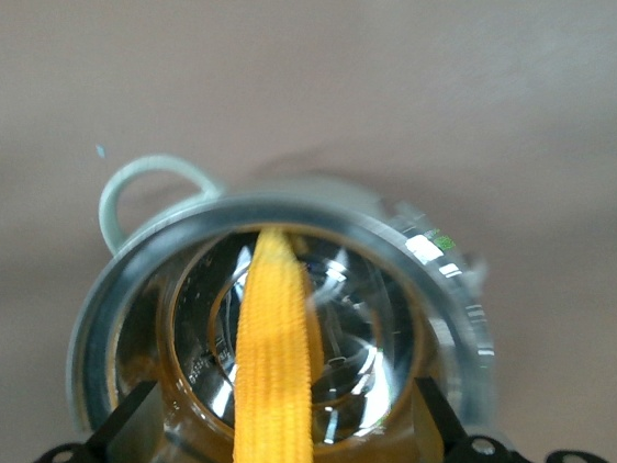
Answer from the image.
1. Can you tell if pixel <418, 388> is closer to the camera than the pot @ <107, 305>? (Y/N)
Y
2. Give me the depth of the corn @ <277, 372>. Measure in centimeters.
22.7 centimeters
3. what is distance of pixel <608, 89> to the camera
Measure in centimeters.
30.8 centimeters
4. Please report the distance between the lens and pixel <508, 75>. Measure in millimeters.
314 millimeters
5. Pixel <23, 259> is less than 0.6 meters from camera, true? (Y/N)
Y
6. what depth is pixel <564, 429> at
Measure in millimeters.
357 millimeters
